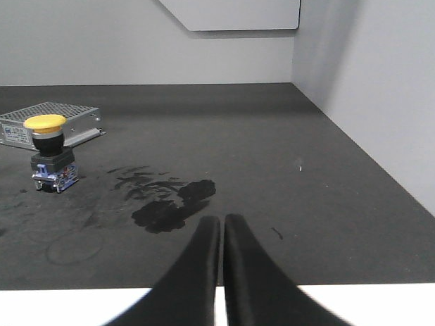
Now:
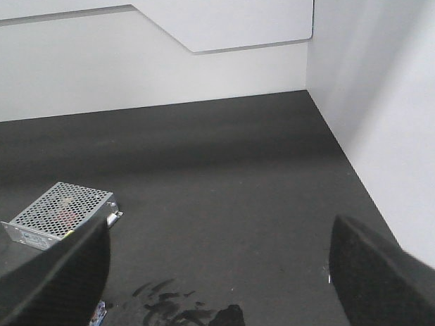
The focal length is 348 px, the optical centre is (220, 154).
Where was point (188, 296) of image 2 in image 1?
[163, 174]
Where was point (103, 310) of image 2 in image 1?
[75, 178]
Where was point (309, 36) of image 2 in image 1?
[295, 27]
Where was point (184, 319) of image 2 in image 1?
[156, 185]
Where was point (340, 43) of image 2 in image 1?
[322, 14]
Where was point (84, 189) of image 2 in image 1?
[71, 105]
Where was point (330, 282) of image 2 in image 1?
[301, 170]
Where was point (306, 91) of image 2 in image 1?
[291, 83]
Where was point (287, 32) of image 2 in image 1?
[277, 23]
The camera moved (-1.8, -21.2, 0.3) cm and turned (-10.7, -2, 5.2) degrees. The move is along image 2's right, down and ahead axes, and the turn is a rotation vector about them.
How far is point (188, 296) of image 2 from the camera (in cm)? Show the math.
Same point in image 1: (163, 174)
Lens distortion: small
With the camera's turn undone = (163, 174) rotated by (10.7, 2, -5.2) degrees = (174, 113)
Shift in y = 113 − 296 = -183 px
Pixels from centre = 113 − 154 = -41 px
Depth = (focal length × move down − pixels from centre × move ahead) ÷ shift = (348 × (-21.2) − (-41) × 0.3) ÷ (-183) = (-7377.6 − (-12.3)) ÷ (-183) = -7365.3 ÷ (-183) = 40.2 cm
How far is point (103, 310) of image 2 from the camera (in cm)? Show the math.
Same point in image 1: (75, 178)
Lens distortion: small
With the camera's turn undone = (75, 178) rotated by (10.7, 2, -5.2) degrees = (89, 125)
Shift in y = 125 − 310 = -185 px
Pixels from centre = 125 − 154 = -29 px
Depth = (focal length × move down − pixels from centre × move ahead) ÷ shift = (348 × (-21.2) − (-29) × 0.3) ÷ (-185) = (-7377.6 − (-8.7)) ÷ (-185) = -7368.9 ÷ (-185) = 39.8 cm
